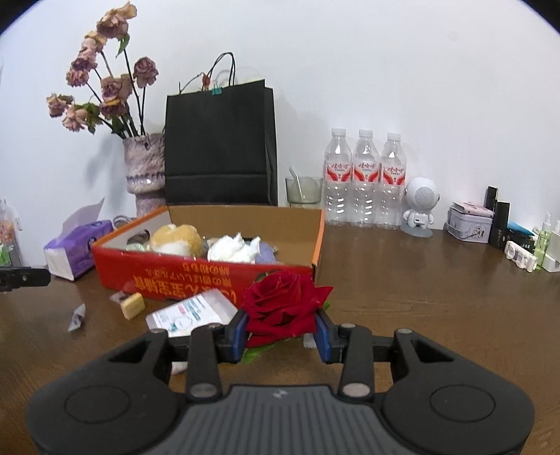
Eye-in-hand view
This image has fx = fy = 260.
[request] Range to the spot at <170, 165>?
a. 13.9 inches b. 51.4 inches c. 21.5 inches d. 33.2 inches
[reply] c
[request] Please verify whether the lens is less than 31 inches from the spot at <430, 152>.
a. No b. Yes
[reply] b
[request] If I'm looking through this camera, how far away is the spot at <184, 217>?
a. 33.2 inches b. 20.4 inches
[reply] b
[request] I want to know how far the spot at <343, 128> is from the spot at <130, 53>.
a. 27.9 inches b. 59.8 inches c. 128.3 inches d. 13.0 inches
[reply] a
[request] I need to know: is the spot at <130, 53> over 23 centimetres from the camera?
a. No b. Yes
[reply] b
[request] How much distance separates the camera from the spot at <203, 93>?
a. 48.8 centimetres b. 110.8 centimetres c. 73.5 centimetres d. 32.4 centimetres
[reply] a
